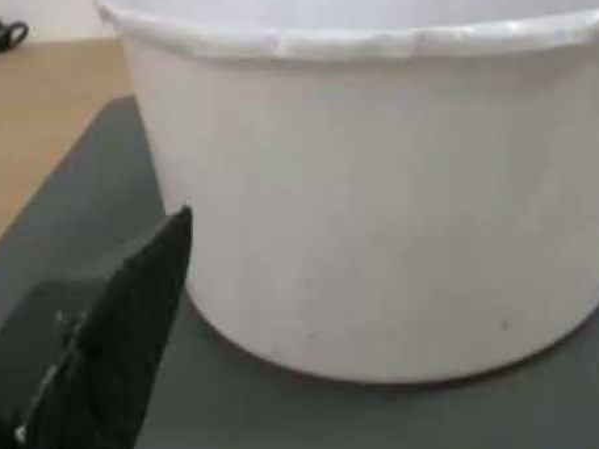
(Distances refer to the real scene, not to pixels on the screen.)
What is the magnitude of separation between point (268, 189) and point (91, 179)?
241 millimetres

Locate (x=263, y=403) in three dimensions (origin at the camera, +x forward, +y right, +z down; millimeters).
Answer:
(224, -12, 47)

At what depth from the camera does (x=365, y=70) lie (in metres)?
0.171

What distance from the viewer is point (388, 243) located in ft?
0.641

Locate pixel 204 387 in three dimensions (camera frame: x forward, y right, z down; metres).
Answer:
(0.235, -0.033, 0.044)

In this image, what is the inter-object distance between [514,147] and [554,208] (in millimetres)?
28

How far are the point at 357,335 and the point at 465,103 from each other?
0.071m

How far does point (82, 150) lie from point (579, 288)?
1.121 ft

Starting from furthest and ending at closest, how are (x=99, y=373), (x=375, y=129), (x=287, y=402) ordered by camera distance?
(x=287, y=402) → (x=375, y=129) → (x=99, y=373)

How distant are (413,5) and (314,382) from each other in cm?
19.6

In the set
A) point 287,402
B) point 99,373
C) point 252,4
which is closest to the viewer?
point 99,373

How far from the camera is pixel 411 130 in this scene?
0.178m

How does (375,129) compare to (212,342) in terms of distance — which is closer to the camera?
(375,129)

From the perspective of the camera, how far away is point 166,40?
19.0cm

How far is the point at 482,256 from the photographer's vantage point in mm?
199

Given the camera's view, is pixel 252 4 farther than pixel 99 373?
Yes

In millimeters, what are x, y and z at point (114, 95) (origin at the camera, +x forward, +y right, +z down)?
(576, -156, -83)

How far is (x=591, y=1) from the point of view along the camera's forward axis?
282mm

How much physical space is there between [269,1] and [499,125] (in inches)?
7.87

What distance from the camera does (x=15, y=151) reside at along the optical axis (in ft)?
1.547

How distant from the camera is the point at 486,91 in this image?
17.4cm

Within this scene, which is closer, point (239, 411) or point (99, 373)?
point (99, 373)

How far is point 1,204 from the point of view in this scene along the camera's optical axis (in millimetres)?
400
